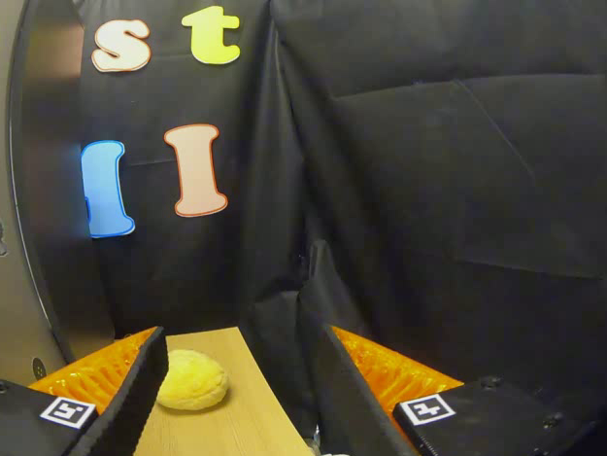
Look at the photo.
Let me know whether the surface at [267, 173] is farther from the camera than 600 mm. yes
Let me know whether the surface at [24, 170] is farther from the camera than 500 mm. no
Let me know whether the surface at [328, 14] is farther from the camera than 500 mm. yes
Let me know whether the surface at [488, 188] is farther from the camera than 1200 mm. no
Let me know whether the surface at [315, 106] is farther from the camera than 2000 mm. no
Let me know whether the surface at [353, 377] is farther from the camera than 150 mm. no
